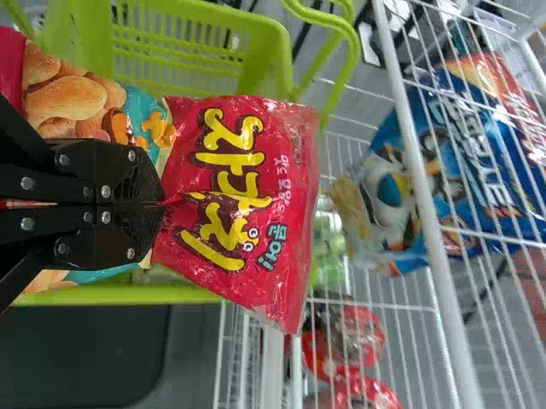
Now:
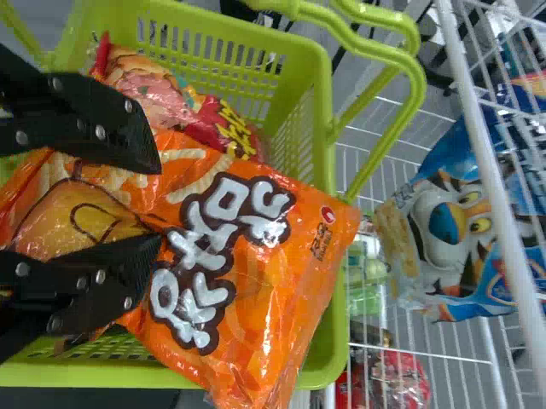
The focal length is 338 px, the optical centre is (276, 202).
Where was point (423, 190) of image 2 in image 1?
[372, 163]
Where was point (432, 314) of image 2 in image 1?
[384, 273]
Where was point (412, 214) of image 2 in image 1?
[363, 184]
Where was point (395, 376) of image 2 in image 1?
[354, 327]
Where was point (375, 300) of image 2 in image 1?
[339, 269]
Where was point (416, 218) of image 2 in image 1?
[367, 187]
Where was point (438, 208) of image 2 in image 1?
[384, 177]
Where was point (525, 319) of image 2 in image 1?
[429, 242]
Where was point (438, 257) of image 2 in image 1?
[385, 219]
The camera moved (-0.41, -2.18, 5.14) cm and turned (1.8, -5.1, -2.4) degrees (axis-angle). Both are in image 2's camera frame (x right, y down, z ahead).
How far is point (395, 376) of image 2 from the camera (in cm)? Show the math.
Same point in image 1: (354, 327)
Lens distortion: small
Without the rotation = (354, 327) rotated by (-1.8, 5.1, 2.4) degrees = (382, 346)
Parallax in y = 346 - 376 = -30 px
Pixels from centre = 346 - 202 = 144 px
Depth = (focal length * move down - pixels from centre * move ahead) / parallax = (338 * (-2.18) - 144 * 5.14) / (-30) = (-736.84 - 740.16) / (-30) = -1477 / (-30) = 49.2 cm
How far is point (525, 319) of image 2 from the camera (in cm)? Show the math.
Same point in image 1: (429, 242)
Lens distortion: small
Without the rotation = (429, 242) rotated by (-1.8, 5.1, 2.4) degrees = (466, 262)
Parallax in x = 466 - 525 = -59 px
Pixels from centre = 466 - 276 = 190 px
Depth = (focal length * move right - pixels from centre * move ahead) / parallax = (338 * (-0.41) - 190 * 5.14) / (-59) = (-138.58 - 976.6) / (-59) = -1115.18 / (-59) = 18.9 cm
